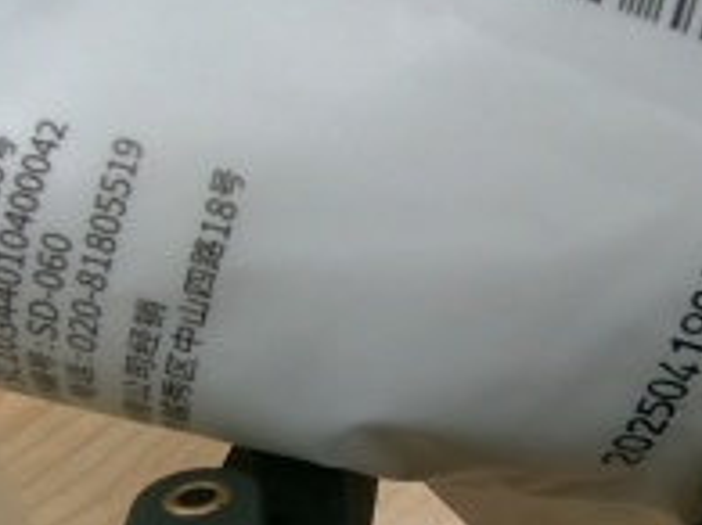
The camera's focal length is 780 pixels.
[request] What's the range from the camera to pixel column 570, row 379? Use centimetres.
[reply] 6.0 cm
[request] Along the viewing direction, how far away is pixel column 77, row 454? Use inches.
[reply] 8.4 in
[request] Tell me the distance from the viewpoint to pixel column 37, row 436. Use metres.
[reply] 0.220 m
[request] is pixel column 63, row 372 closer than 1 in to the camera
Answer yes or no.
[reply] No
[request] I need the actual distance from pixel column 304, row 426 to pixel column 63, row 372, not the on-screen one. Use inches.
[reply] 0.8 in
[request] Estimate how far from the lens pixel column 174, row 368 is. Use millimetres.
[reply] 62 mm
